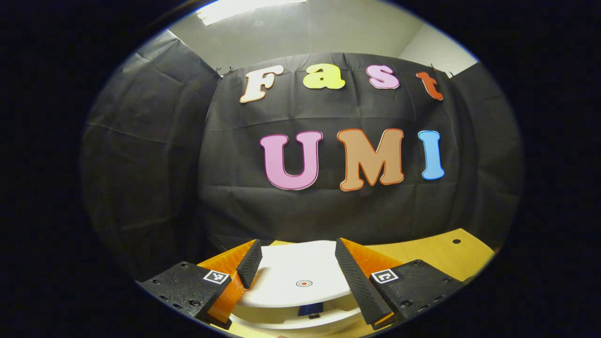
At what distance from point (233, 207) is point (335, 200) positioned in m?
0.541

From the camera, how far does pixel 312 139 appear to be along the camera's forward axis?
0.640 m

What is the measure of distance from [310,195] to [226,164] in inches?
19.41

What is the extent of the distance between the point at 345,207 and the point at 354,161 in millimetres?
238

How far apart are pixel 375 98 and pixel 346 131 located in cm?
27.1

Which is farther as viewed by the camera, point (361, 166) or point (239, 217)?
point (239, 217)

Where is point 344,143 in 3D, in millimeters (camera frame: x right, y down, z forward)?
(188, -131, 603)

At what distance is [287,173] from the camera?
0.684 metres

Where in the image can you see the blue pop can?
(309, 309)

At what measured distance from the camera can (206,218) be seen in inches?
28.99

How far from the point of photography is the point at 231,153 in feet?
2.418

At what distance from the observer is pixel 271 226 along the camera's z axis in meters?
0.721

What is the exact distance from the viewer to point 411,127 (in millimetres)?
542

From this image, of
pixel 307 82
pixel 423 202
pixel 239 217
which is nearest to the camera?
pixel 423 202

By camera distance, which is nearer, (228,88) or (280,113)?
(280,113)

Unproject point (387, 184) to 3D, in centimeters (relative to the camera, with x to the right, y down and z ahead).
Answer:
(39.9, 7.4, 59.7)

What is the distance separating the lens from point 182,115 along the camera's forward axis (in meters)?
0.518

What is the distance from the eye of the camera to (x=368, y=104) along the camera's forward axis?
23.26 inches
